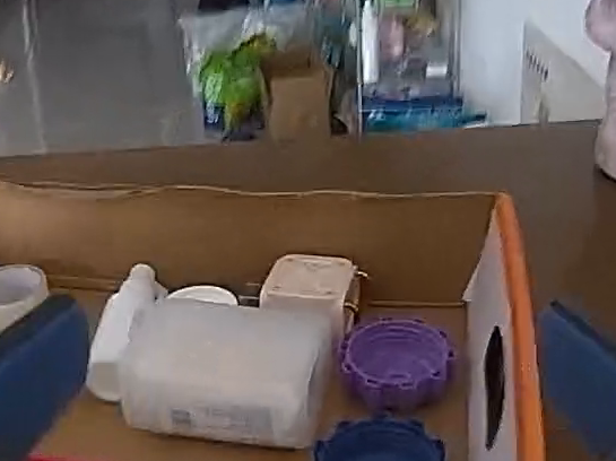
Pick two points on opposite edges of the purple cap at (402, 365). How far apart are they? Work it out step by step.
True size ≈ 5.3 cm
Opposite edges: (339, 365), (456, 365)
Size in the image = 456 - 339 = 117 px
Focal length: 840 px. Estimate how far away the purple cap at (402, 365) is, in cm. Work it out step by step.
Distance from the camera = focal length · true size / size in the image = 840 · 5.3 / 117 = 38.1 cm
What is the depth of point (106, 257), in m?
0.463
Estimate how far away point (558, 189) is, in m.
0.576
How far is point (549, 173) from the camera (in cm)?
60.3
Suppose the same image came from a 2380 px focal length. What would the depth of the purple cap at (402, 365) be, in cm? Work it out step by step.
Distance from the camera = focal length · true size / size in the image = 2380 · 5.3 / 117 = 107.8 cm
